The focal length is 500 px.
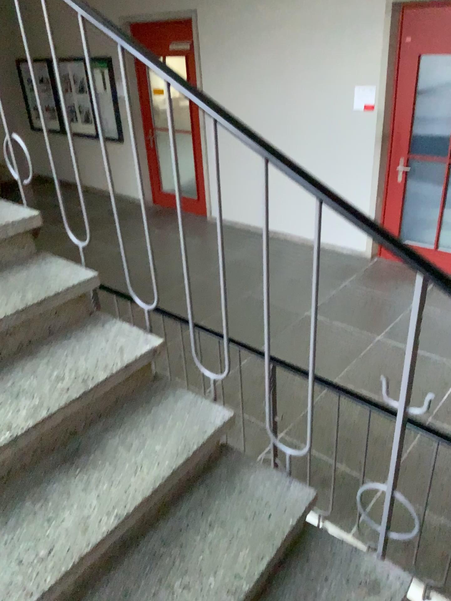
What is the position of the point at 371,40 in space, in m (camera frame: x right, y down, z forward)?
(1.33, -2.30, 4.53)

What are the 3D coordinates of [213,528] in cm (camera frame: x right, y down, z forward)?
(-3, 64, 137)

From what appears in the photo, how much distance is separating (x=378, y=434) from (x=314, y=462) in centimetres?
53

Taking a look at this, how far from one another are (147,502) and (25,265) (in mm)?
985

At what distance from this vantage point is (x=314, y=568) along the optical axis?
55.4 inches

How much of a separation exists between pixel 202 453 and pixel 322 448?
1.74m

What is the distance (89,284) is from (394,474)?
131 cm

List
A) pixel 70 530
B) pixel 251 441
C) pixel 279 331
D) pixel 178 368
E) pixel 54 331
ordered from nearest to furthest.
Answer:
pixel 70 530
pixel 54 331
pixel 251 441
pixel 178 368
pixel 279 331

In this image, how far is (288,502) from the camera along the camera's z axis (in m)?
1.43

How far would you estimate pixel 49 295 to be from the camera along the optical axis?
1599mm

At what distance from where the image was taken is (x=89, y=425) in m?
1.52

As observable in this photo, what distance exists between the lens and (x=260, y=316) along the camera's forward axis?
134 centimetres

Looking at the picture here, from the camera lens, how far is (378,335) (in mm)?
4160

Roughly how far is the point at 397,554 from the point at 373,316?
7.68 ft

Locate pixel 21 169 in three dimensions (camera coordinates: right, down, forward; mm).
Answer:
(-742, -456, 1828)

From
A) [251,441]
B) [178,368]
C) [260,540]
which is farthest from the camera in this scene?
[178,368]

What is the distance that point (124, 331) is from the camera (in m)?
1.73

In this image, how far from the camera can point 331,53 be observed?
188 inches

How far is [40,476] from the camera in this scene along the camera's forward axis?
1365 millimetres

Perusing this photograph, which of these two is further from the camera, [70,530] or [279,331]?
[279,331]

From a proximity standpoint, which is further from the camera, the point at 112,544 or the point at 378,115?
the point at 378,115

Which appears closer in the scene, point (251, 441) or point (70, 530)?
point (70, 530)

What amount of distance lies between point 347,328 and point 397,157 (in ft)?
5.80
